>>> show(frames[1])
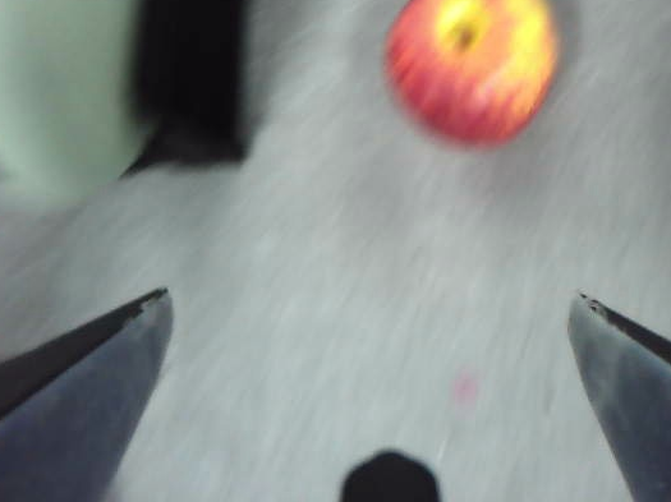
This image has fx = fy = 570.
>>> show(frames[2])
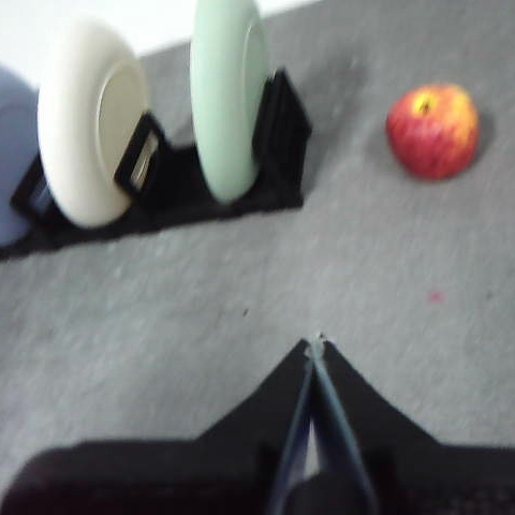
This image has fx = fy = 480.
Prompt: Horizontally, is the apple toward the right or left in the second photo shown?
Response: Right.

